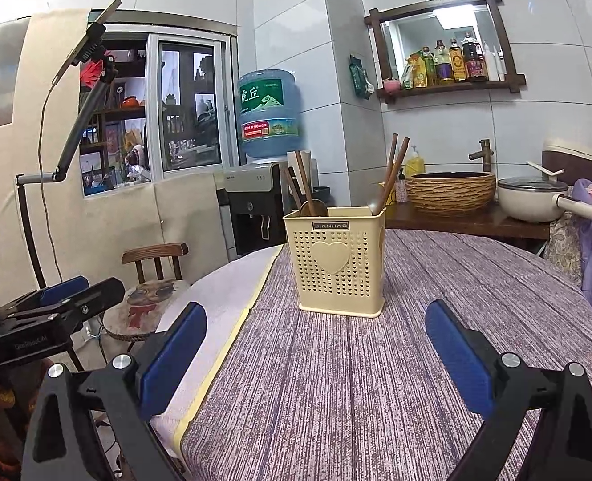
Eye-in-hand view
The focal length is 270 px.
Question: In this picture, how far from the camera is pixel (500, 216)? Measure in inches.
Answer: Estimated at 30.1 in.

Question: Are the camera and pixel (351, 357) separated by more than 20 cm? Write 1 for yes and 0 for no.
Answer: 1

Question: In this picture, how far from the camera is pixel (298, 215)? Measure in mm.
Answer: It's about 430 mm away.

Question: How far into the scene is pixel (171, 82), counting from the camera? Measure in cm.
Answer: Somewhere near 101.6 cm.

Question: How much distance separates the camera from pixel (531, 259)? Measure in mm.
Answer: Around 426 mm.

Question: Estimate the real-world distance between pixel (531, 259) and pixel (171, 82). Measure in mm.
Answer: roughly 1455 mm

